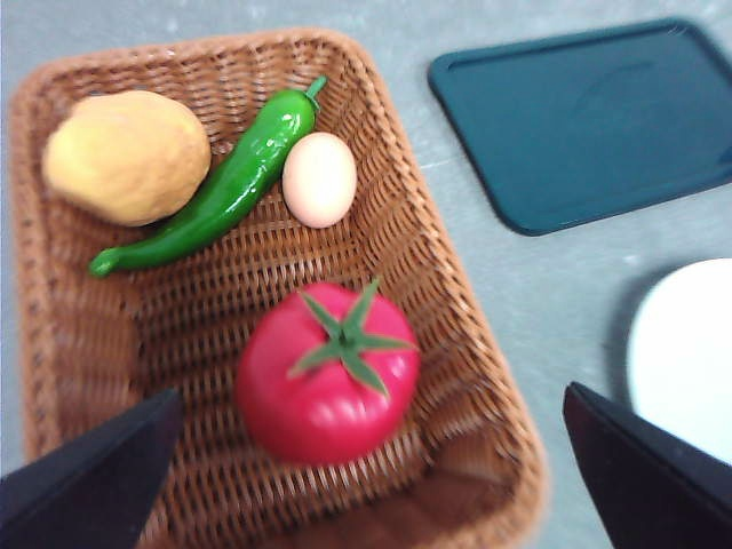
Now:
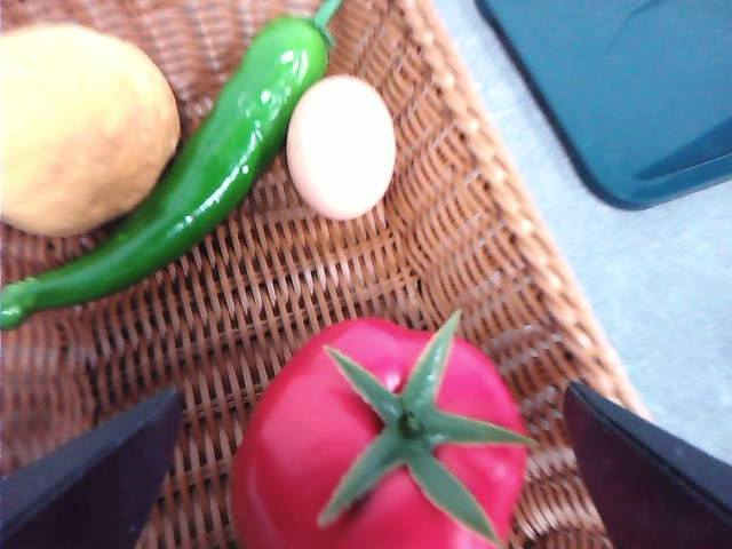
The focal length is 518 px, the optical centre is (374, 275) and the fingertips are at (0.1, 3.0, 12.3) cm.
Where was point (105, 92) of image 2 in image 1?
[169, 134]
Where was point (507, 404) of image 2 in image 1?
[408, 336]
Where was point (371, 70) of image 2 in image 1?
[344, 128]
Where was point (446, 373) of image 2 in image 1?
[370, 314]
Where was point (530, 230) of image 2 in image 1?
[436, 236]
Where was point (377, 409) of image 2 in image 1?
[326, 327]
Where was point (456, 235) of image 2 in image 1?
[394, 241]
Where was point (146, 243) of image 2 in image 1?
[185, 234]
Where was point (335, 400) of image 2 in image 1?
[302, 324]
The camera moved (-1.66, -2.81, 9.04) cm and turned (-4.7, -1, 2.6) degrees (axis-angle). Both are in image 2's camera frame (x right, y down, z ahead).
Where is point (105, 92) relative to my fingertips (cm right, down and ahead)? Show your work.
Same point in image 1: (169, 134)
Lens distortion: small
With the camera's turn undone = (169, 134) rotated by (4.7, 1, -2.6) degrees = (167, 98)
Parallax in x = 167 - 105 = 62 px
Pixels from centre = 167 - 374 = -207 px
Depth = (focal length · move right - pixels from centre · move ahead) / parallax = (518 · (-1.66) - (-207) · 9.04) / 62 = (-859.88 - (-1871.28)) / 62 = 1011.4 / 62 = 16.3 cm
Right of the camera = (x - centre x) · depth / focal length = (105 - 374) · 16.3 / 518 = -8.5 cm
Down from the camera = (y - centre y) · depth / focal length = (92 - 275) · 16.3 / 518 = -5.8 cm
Offset = (right, down, depth) - fingertips = (-8.5, -5.8, 16.3) - (0.1, 3.0, 12.3) = (-8.6, -8.8, 4.0) cm
Would closing now pinch that exact spot? no
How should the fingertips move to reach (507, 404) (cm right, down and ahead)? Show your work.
Same point in image 1: (408, 336)
Lens distortion: small
With the camera's turn undone = (408, 336) rotated by (4.7, 1, -2.6) degrees = (419, 292)
Parallax in y = 292 - 404 = -112 px
Pixels from centre = 292 - 275 = 17 px
Depth = (focal length · move down - pixels from centre · move ahead) / parallax = (518 · (-2.81) - 17 · 9.04) / (-112) = (-1455.58 - 153.68) / (-112) = -1609.26 / (-112) = 14.4 cm
Right of the camera = (x - centre x) · depth / focal length = (507 - 374) · 14.4 / 518 = 3.7 cm
Down from the camera = (y - centre y) · depth / focal length = (404 - 275) · 14.4 / 518 = 3.6 cm
Offset = (right, down, depth) - fingertips = (3.7, 3.6, 14.4) - (0.1, 3.0, 12.3) = (3.6, 0.6, 2.1) cm
Would closing now pinch that exact spot? no
